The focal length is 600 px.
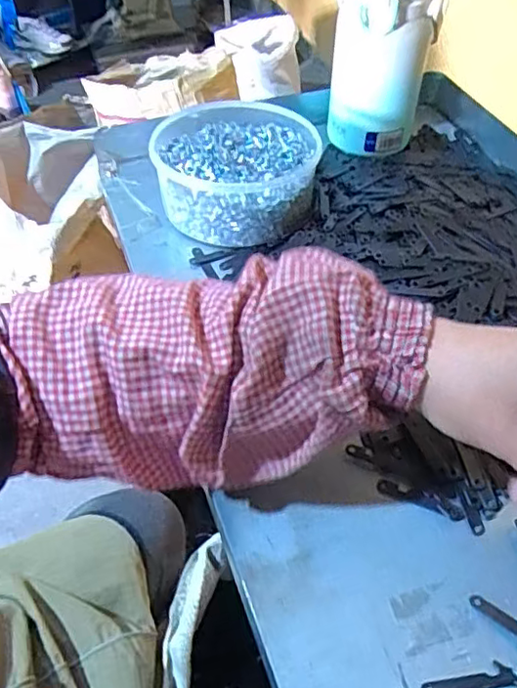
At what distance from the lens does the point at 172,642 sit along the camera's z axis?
0.57 m

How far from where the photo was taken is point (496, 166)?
0.61 meters

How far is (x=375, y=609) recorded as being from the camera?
12.78 inches

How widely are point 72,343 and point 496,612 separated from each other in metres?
0.27

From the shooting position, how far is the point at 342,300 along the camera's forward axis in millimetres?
297

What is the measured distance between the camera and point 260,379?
29.1 cm

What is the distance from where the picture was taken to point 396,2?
0.52 meters

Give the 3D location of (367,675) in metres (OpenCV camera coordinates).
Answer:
(0.055, 0.167, 0.304)

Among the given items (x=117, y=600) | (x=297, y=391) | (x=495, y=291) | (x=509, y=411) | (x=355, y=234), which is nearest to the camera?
(x=509, y=411)

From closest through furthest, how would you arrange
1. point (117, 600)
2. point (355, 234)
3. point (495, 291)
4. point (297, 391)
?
point (297, 391) → point (495, 291) → point (355, 234) → point (117, 600)

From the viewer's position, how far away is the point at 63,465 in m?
0.34

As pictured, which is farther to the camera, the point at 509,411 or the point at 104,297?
the point at 104,297

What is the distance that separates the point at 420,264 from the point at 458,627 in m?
0.27

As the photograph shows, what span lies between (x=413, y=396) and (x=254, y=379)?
7.9cm

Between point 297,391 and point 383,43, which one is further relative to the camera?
point 383,43

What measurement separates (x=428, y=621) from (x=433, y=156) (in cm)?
47.5

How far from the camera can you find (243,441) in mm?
310

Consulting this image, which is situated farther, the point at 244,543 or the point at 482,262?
the point at 482,262

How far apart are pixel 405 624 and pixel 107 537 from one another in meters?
0.39

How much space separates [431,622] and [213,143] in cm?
42.6

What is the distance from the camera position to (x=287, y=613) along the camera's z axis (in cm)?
32.5

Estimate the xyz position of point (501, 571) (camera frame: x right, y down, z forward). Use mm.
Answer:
(137, 128, 336)

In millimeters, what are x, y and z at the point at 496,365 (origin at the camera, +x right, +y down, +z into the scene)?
(112, 10, 278)
